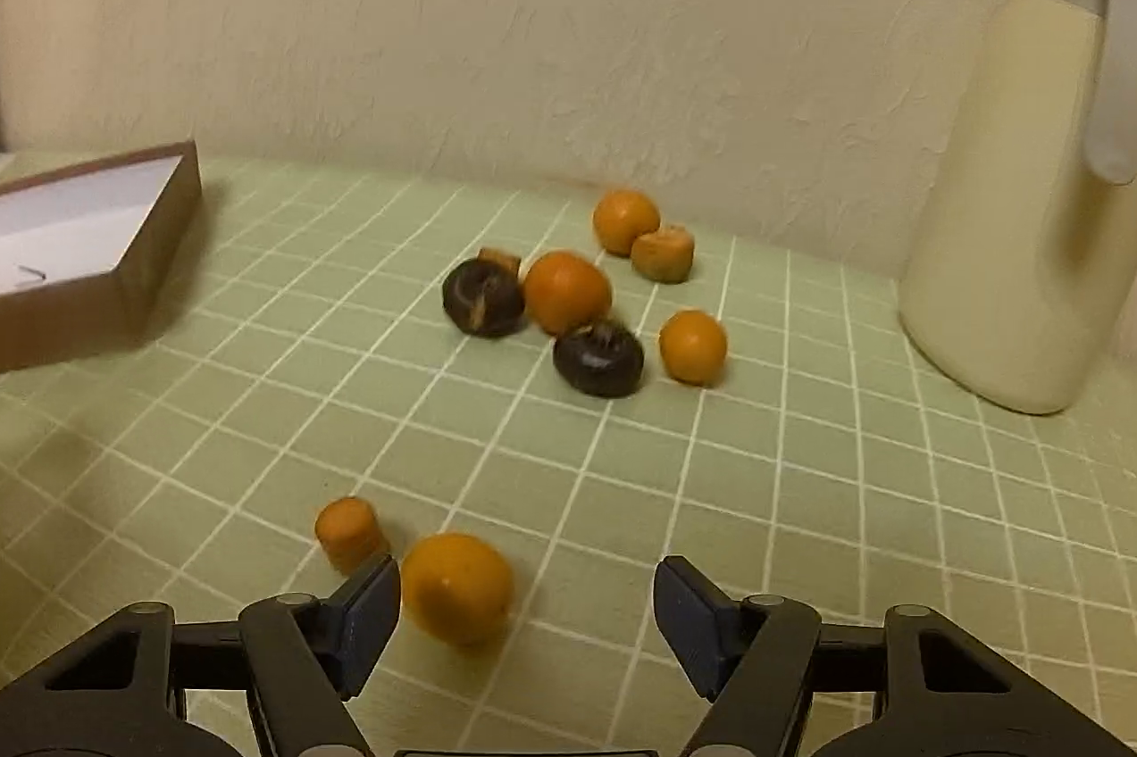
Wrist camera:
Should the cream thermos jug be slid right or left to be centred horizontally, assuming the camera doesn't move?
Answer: Left.
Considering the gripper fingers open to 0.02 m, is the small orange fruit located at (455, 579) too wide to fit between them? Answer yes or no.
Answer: Yes.
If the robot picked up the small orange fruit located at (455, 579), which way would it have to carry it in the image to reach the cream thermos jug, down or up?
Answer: Up.
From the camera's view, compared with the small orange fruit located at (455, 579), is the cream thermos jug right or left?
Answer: Right.
